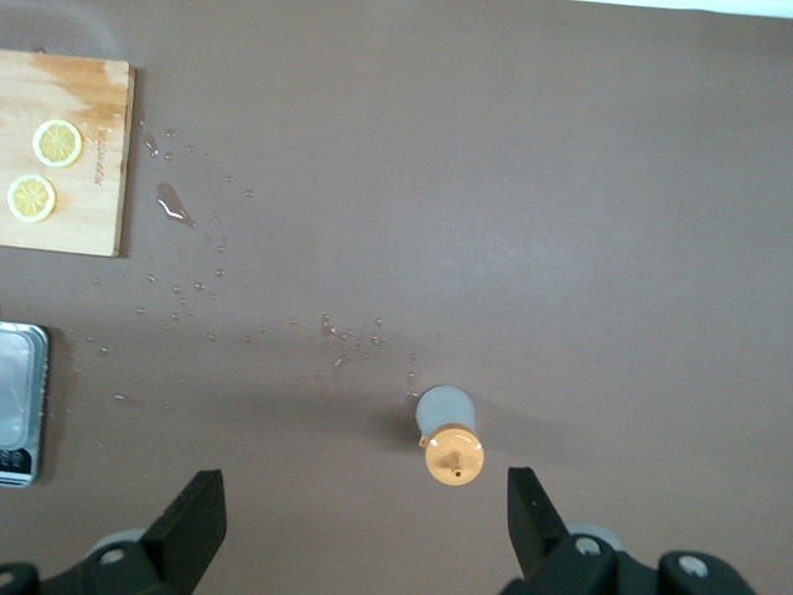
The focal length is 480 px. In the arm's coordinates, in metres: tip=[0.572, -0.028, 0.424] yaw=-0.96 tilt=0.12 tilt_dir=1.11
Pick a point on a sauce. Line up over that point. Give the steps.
Sauce: pixel (449, 436)
Spot straight below the gripper: (408, 343)
Offset right in the image ~ 0.041 m
Offset up in the image ~ -0.069 m
Image right, in the arm's axes = (cos(yaw), sin(yaw)) = (cos(-0.96), sin(-0.96)) = (0.574, -0.819)
Image up, in the arm's axes = (-sin(yaw), cos(yaw)) = (0.819, 0.574)
Move = offset right * image right + offset up * image up = 0.041 * (0.574, -0.819) + (-0.069) * (0.819, 0.574) = (-0.033, -0.073) m
Goal = tip + move = (0.572, -0.028) + (-0.033, -0.073) = (0.539, -0.101) m
Length of the move = sqrt((-0.033)**2 + (-0.073)**2) = 0.080 m
Lined up to begin with (within 0.02 m)? 0.080 >= 0.02, so no
